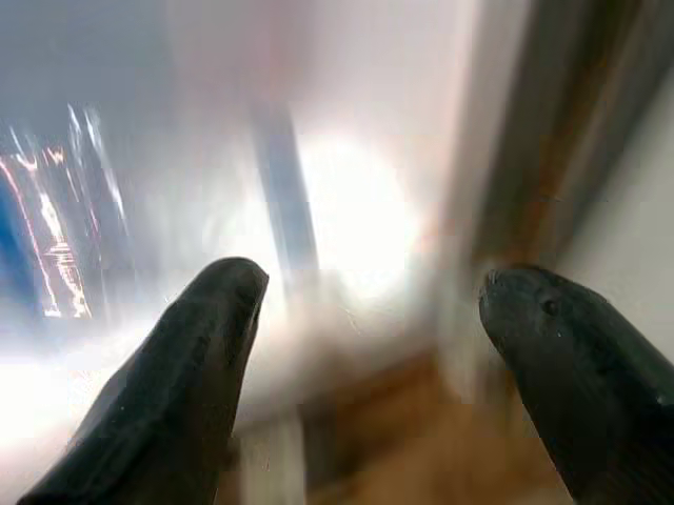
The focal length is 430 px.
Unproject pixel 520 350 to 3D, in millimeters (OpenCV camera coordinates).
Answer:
(37, 21, 86)

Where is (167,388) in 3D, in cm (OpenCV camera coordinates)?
(-2.3, 2.0, 5.9)

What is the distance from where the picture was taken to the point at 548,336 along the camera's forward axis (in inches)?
2.98

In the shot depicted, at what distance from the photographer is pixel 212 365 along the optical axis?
0.067 meters

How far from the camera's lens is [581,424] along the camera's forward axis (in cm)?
6.7

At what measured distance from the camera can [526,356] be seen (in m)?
0.084

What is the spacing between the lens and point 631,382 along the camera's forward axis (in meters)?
0.060

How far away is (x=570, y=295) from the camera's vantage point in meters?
0.075

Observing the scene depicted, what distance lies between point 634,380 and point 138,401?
6.9 centimetres

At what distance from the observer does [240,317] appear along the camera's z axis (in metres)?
0.084

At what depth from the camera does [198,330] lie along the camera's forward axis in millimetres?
68

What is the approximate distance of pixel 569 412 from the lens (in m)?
0.070

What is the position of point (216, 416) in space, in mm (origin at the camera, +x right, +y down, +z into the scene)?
(-20, 27, 69)
